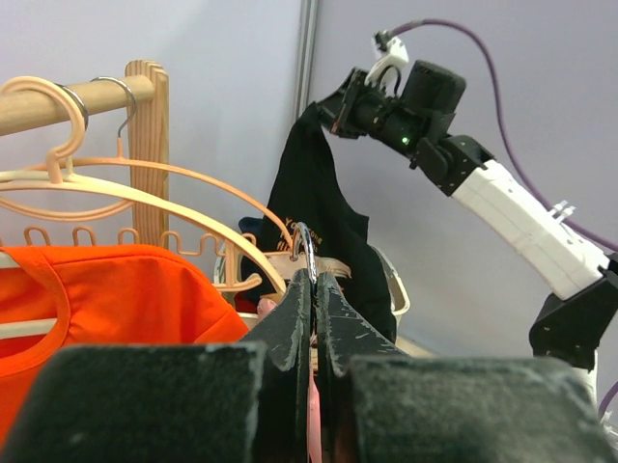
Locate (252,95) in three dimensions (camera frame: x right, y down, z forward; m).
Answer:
(-0.133, -0.297, 0.813)

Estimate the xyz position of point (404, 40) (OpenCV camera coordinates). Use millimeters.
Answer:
(181, -386, 753)

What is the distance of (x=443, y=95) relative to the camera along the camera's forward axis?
46.3 cm

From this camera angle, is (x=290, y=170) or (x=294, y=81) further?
(x=294, y=81)

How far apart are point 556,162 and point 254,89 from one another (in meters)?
0.607

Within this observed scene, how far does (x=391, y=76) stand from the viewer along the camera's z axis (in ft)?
1.787

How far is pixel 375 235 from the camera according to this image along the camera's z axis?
0.934m

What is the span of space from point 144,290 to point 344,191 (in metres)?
0.712

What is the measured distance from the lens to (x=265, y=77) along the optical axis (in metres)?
0.825

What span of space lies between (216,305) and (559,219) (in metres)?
0.394

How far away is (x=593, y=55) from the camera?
0.590 metres

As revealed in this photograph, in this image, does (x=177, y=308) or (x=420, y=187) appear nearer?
(x=177, y=308)

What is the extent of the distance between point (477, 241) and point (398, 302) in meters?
0.214

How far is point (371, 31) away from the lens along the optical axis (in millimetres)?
787

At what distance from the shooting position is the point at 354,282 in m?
0.633

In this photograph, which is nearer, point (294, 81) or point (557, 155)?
point (557, 155)

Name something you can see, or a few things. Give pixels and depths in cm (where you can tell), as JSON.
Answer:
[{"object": "black t-shirt", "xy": [319, 193], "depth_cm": 62.5}, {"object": "metal hook", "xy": [307, 246]}, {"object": "pink hanger", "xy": [314, 410]}]

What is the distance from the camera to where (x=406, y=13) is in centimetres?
73.7
